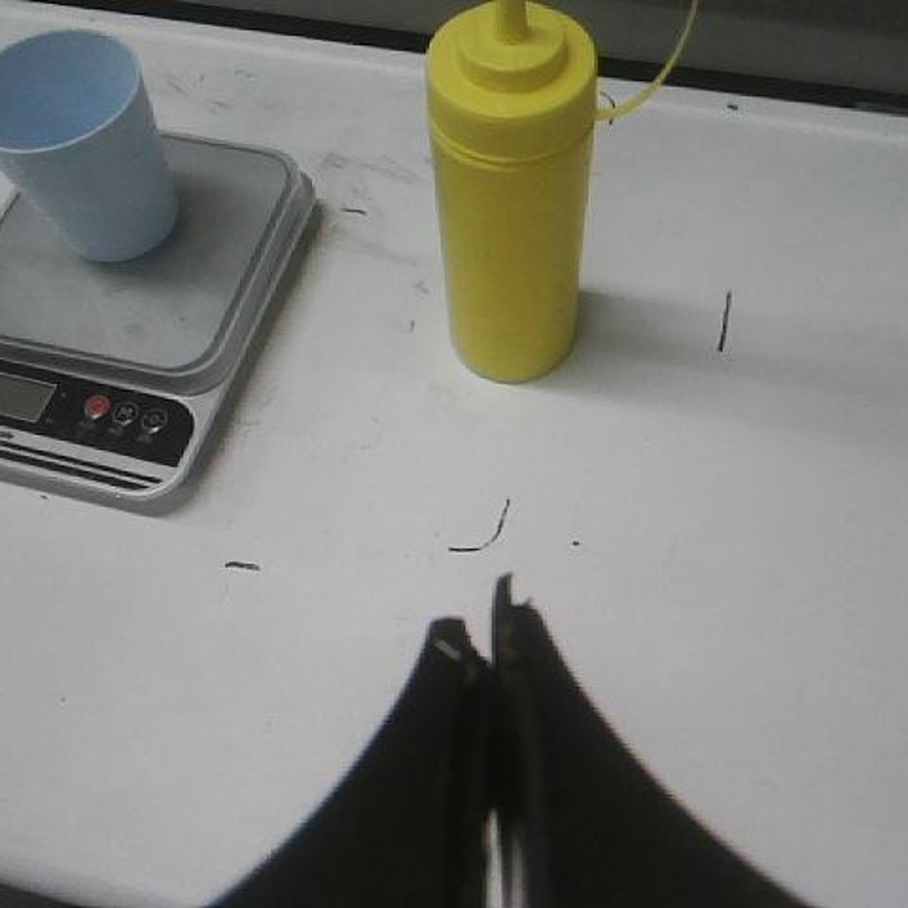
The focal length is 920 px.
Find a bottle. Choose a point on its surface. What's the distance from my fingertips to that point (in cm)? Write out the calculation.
Where the fingertips would meet: at (489, 685), depth ~ 11.7 cm
Bottle: at (511, 65), depth ~ 30.3 cm
Forward = object depth - fingertip depth = 30.3 - 11.7 = 18.6 cm
Right of the fingertips ~ 0.8 cm
Down from the fingertips ~ -15.2 cm
Total distance = sqrt(forward**2 + right**2 + down**2) = sqrt(18.6**2 + 0.8**2 + (-15.2)**2) = 24.0 cm
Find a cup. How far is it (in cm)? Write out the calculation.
Location: (57, 112)
Edge pixels: (20, 192), (146, 96)
Size in pixels = sqrt((146 - 20)**2 + (192 - 96)**2) = 158 px
Actual size ~ 6.9 cm
Distance = focal length * actual size / size in pixels = 920 * 6.9 / 158 = 40.2 cm
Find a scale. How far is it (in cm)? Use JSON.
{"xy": [74, 377], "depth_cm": 43.3}
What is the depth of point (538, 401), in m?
0.440
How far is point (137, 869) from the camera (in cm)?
34.2
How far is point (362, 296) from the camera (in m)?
0.475
